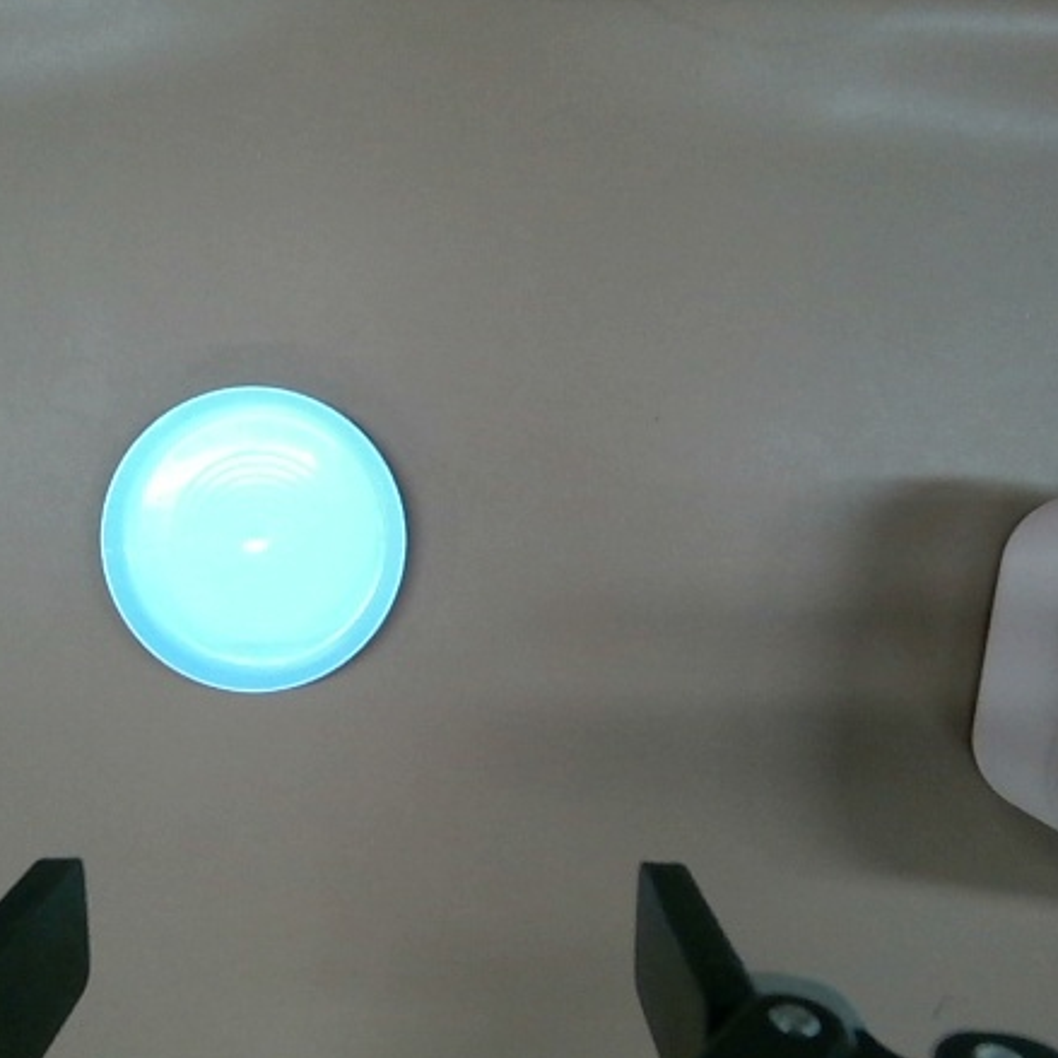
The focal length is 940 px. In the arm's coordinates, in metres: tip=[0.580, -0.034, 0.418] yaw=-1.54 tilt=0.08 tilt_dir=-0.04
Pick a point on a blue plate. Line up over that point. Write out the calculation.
Blue plate: pixel (254, 521)
Where the gripper would land: (401, 655)
Gap right in the picture ≈ -0.088 m
Gap up in the picture ≈ 0.086 m
Picture right, in the arm's axes = (cos(yaw), sin(yaw)) = (cos(-1.54), sin(-1.54)) = (0.031, -1.000)
Picture up, in the arm's axes = (-sin(yaw), cos(yaw)) = (1.000, 0.031)
Move = gap right · picture right + gap up · picture up = -0.088 · (0.031, -1.000) + 0.086 · (1.000, 0.031) = (0.083, 0.091) m
New position = tip + move = (0.580, -0.034) + (0.083, 0.091) = (0.663, 0.057) m
Length of the move = √(0.083² + 0.091²) = 0.123 m
Lined up before the move (within 0.02 m)? 0.123 ≥ 0.02, so no
